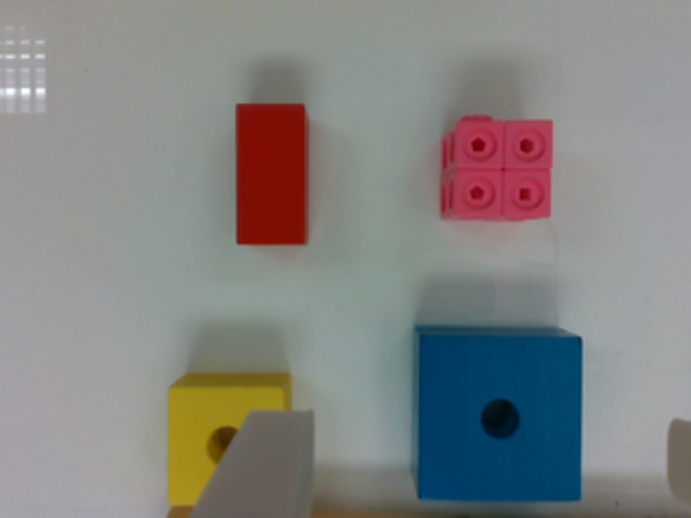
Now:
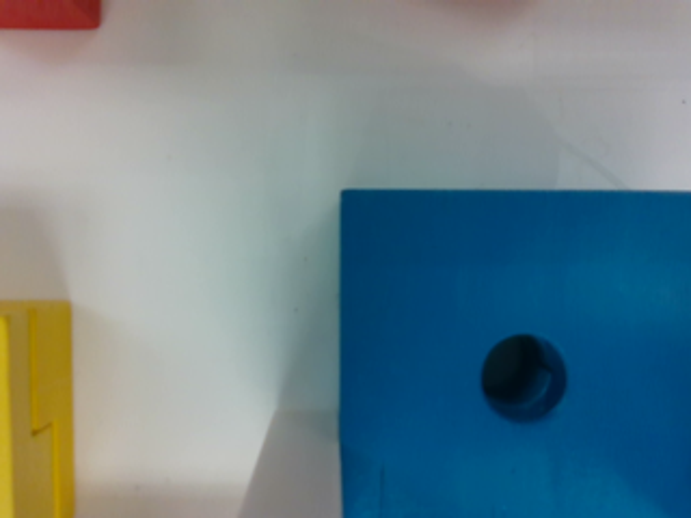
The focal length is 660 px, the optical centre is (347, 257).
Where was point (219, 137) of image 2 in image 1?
[360, 295]
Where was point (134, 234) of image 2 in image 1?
[319, 341]
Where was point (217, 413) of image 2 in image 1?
[356, 427]
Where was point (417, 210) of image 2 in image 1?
[456, 344]
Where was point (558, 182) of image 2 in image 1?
[523, 320]
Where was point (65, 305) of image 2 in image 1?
[288, 375]
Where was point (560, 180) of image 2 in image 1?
[524, 319]
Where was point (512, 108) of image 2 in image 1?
[501, 284]
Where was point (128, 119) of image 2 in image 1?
[318, 287]
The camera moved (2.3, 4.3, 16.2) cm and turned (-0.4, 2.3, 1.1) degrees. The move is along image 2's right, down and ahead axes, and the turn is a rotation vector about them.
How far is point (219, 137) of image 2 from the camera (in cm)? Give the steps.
Match in image 1: (360, 295)
Lens distortion: small
Corrected for the turn = (360, 295) rotated by (0.4, -2.3, -1.1) degrees = (334, 290)
Parallax in y = 290 - 137 = 153 px
Pixels from centre = 290 - 257 = 33 px
Depth = (focal length · move down - pixels from centre · move ahead) / parallax = (660 · 4.3 - 33 · 16.2) / 153 = (2838 - 534.6) / 153 = 2303.4 / 153 = 15.1 cm
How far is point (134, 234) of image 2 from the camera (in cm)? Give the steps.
Match in image 1: (319, 341)
Lens distortion: small
Corrected for the turn = (319, 341) rotated by (0.4, -2.3, -1.1) degrees = (294, 337)
Parallax in x = 294 - 134 = 160 px
Pixels from centre = 294 - 347 = -53 px
Depth = (focal length · move right - pixels from centre · move ahead) / parallax = (660 · 2.3 - (-53) · 16.2) / 160 = (1518 - (-858.6)) / 160 = 2376.6 / 160 = 14.9 cm
